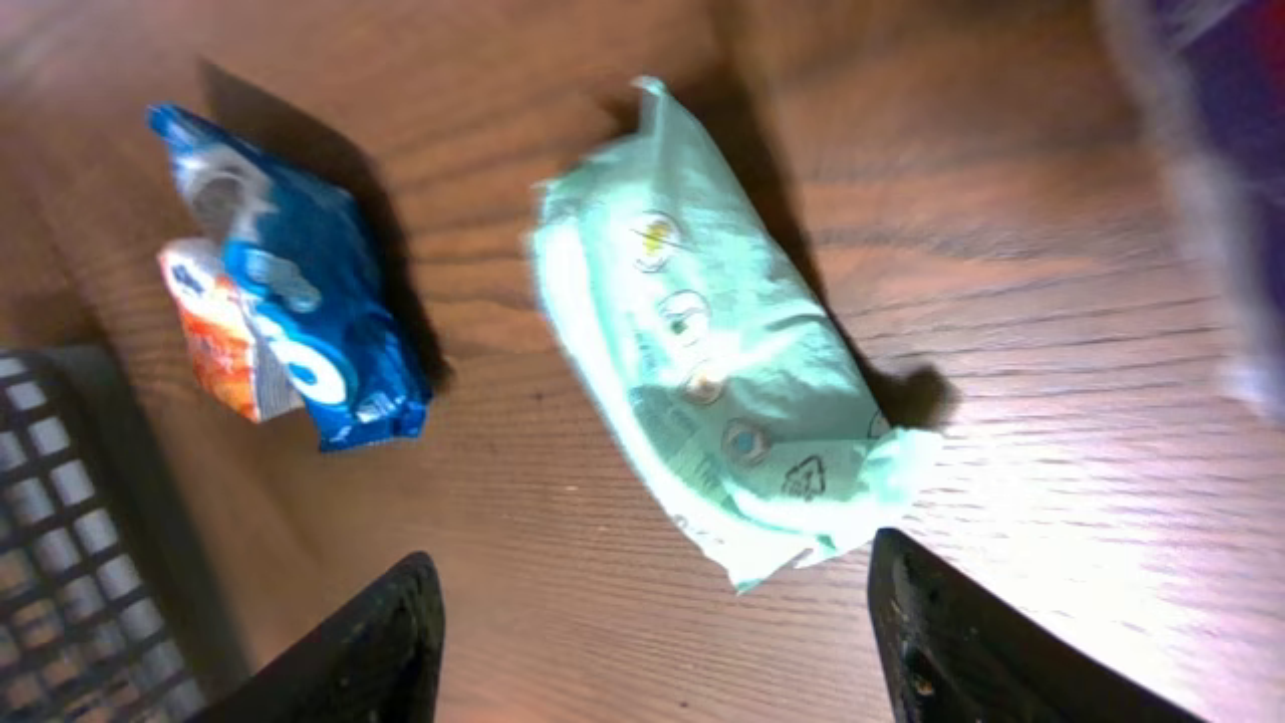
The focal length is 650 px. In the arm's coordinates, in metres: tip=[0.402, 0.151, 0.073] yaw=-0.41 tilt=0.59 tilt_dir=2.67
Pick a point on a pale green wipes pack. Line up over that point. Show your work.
Pale green wipes pack: pixel (778, 470)
Spot straight below the gripper: (808, 414)
Error right in the image ≈ -0.002 m
Error up in the image ≈ -0.011 m
Image right, in the arm's axes = (cos(yaw), sin(yaw)) = (cos(-0.41), sin(-0.41)) = (0.917, -0.399)
Image up, in the arm's axes = (-sin(yaw), cos(yaw)) = (0.399, 0.917)
Move = error right · image right + error up · image up = -0.002 · (0.917, -0.399) + (-0.011) · (0.399, 0.917) = (-0.006, -0.009) m
Goal = tip + move = (0.402, 0.151) + (-0.006, -0.009) = (0.396, 0.142) m
Distance to move = √((-0.006)² + (-0.009)²) = 0.011 m
Already lined up (within 0.02 m)? 0.011 < 0.02, so yes
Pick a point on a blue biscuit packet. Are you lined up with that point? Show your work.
Blue biscuit packet: pixel (284, 219)
Spot straight below the gripper: (808, 414)
Error right in the image ≈ -0.177 m
Error up in the image ≈ 0.028 m
Image right, in the arm's axes = (cos(yaw), sin(yaw)) = (cos(-0.41), sin(-0.41)) = (0.917, -0.399)
Image up, in the arm's axes = (-sin(yaw), cos(yaw)) = (0.399, 0.917)
Move = error right · image right + error up · image up = -0.177 · (0.917, -0.399) + 0.028 · (0.399, 0.917) = (-0.151, 0.096) m
Goal = tip + move = (0.402, 0.151) + (-0.151, 0.096) = (0.251, 0.247) m
Distance to move = √((-0.151)² + 0.096²) = 0.179 m
Lined up (within 0.02 m)? 0.179 ≥ 0.02, so no
